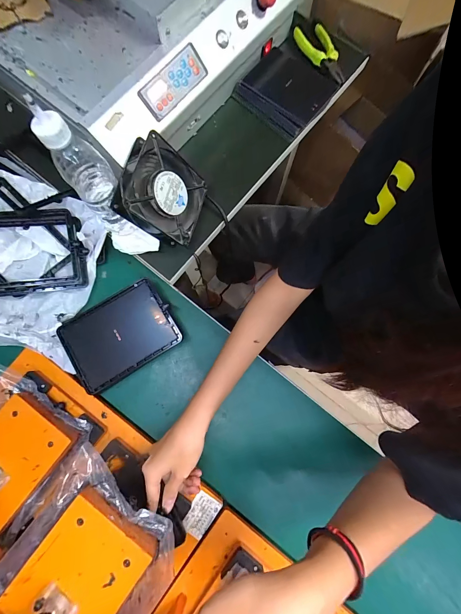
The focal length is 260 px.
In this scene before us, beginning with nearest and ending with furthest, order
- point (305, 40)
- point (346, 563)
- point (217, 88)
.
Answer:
point (346, 563) → point (217, 88) → point (305, 40)

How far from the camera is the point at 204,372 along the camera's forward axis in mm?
422

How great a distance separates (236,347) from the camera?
0.349 m

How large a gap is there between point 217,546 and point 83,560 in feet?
0.584

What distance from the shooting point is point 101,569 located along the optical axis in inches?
10.53

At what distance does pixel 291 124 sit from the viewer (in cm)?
46.3

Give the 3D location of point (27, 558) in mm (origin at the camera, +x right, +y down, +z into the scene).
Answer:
(-210, 261, 271)

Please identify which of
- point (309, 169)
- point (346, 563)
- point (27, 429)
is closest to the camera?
point (346, 563)

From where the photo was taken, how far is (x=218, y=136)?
0.495 m

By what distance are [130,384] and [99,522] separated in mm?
178

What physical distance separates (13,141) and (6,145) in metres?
0.013

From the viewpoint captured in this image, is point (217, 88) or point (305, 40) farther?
point (305, 40)

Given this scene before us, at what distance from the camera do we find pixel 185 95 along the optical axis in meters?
0.385

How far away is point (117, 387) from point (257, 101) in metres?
0.574

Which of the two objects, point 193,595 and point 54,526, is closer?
point 54,526

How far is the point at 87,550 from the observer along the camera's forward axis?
27.0cm

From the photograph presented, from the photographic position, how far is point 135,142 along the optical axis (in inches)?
14.76

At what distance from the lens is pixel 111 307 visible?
412mm

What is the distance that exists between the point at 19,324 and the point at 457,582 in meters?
0.772

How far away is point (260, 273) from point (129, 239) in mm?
779

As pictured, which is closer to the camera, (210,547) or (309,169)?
(210,547)

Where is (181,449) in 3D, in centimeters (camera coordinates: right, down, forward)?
(-5.9, 17.3, 31.6)

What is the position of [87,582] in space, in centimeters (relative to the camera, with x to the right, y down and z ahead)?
(-14.5, 27.9, 26.4)
